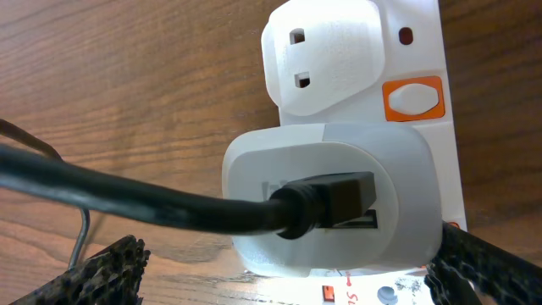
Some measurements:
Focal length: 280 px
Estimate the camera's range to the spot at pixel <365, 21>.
99 mm

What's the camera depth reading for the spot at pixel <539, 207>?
104 mm

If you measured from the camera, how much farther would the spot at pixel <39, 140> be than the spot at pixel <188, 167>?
54 mm

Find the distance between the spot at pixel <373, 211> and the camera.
72 mm

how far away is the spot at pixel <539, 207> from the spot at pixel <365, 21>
97 mm

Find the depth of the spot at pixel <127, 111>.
188 mm

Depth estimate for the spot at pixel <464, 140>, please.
112 mm

